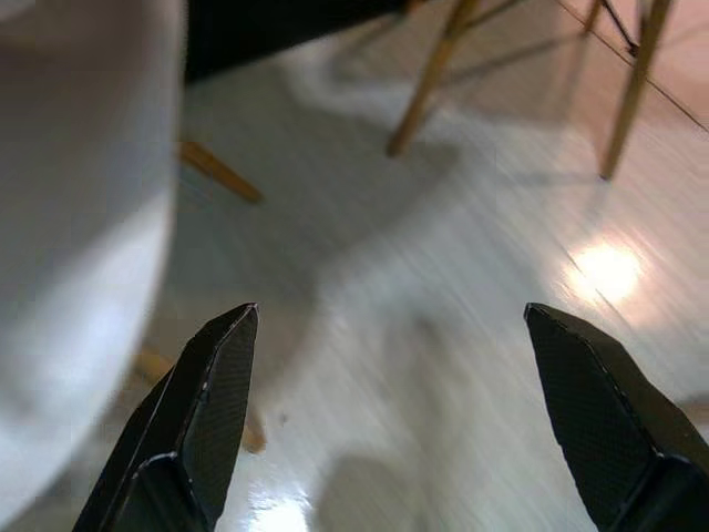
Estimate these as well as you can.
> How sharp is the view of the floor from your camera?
Rather soft and blurry.
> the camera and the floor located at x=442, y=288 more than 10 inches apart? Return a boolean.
True
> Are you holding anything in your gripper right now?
No, my gripper is open with nothing between its fingers.
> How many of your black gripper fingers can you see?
I can see two gripper fingers.
